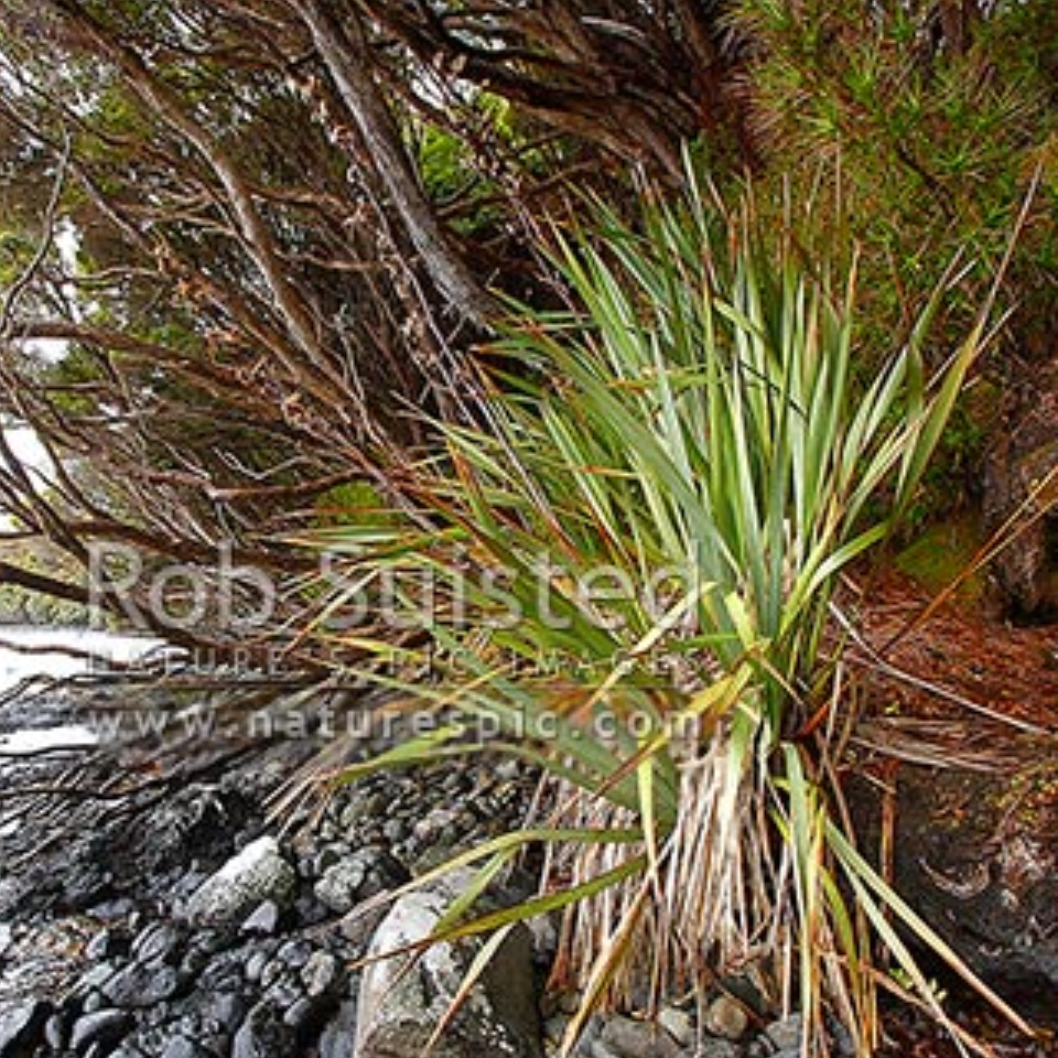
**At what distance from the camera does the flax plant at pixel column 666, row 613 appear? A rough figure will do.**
Roughly 177 cm.

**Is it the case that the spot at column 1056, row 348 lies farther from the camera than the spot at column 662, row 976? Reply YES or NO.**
YES

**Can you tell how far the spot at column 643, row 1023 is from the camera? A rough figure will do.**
Close to 169 cm.

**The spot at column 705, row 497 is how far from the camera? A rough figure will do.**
Estimated at 182 cm.

